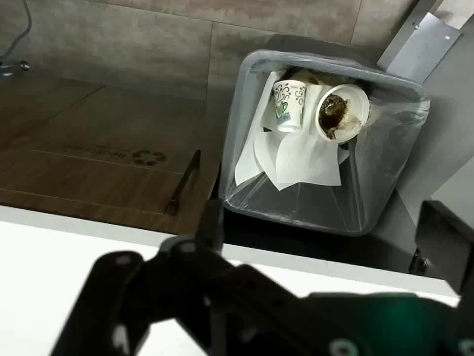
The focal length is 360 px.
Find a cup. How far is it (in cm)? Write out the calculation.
Location: (289, 89)
Edge pixels: (289, 79), (289, 132)
Size in the image = 132 - 79 = 53 px
True size: about 12.3 cm
Depth = focal length * true size / size in the image = 360 * 12.3 / 53 = 83.5 cm
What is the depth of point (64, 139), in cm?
100.7
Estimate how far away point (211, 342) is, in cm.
10.1
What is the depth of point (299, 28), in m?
1.20
